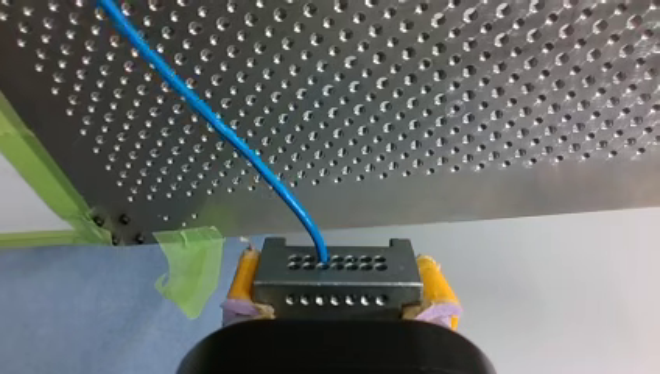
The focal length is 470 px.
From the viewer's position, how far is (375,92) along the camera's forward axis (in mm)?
346

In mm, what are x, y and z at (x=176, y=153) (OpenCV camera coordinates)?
(-134, -40, 403)

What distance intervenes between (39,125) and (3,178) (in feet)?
0.310

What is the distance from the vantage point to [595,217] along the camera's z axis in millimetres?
687

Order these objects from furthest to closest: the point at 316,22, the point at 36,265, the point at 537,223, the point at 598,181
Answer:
1. the point at 537,223
2. the point at 36,265
3. the point at 598,181
4. the point at 316,22

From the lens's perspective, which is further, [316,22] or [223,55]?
[223,55]

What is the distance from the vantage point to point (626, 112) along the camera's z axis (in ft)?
1.129

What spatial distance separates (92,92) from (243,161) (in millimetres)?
126

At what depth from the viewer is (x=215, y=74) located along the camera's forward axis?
13.51 inches

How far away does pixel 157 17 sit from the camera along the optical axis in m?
0.316

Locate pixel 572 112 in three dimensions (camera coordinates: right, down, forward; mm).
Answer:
(176, -64, 346)

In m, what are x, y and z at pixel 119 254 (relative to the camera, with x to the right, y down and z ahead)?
(-0.286, 0.074, 0.633)

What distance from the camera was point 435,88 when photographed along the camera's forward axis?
1.112 feet

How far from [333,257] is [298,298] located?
1.5cm

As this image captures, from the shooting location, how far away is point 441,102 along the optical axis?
34.8 cm

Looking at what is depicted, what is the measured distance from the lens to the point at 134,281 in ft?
2.122

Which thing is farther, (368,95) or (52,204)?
(52,204)

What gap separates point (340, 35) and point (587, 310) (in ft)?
2.374

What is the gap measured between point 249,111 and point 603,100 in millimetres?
260

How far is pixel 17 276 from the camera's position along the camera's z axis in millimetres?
633

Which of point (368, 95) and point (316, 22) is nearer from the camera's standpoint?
point (316, 22)

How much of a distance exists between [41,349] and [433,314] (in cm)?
73.2

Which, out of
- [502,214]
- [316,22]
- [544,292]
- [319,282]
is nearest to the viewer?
[319,282]
